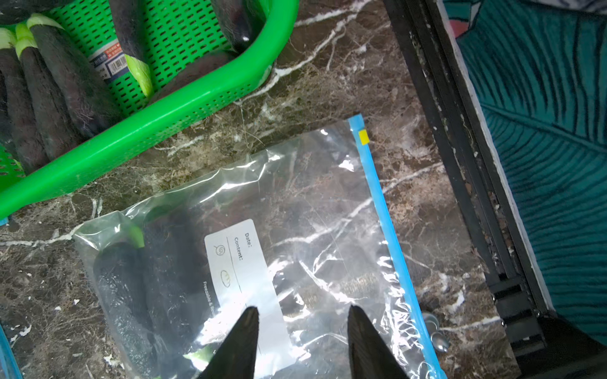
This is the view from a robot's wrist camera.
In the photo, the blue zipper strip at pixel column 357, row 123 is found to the right of the gripper.
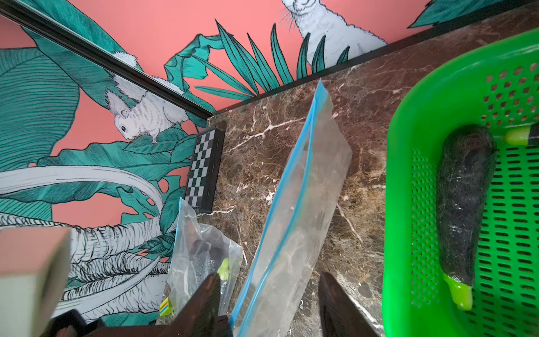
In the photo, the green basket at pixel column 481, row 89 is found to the right of the gripper.
